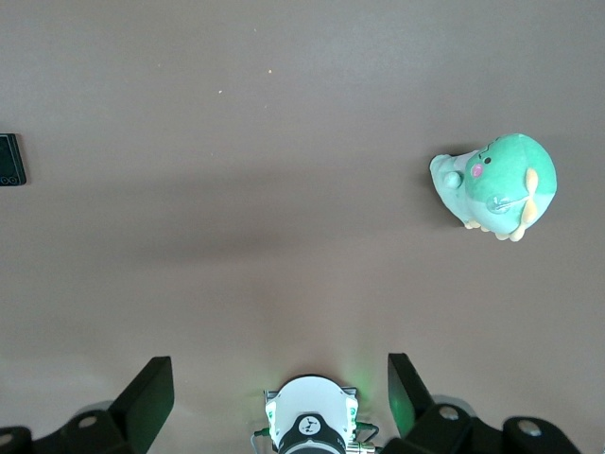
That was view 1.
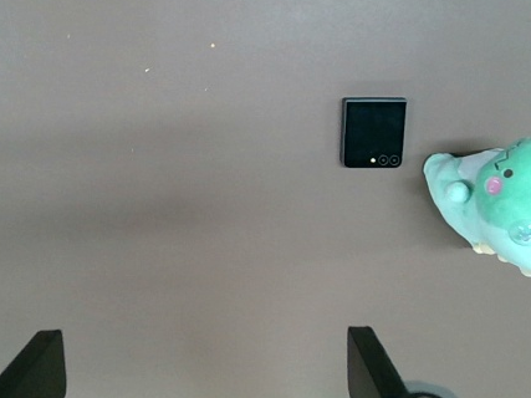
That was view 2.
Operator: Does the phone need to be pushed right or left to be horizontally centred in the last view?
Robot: Left.
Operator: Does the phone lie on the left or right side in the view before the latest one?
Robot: Left.
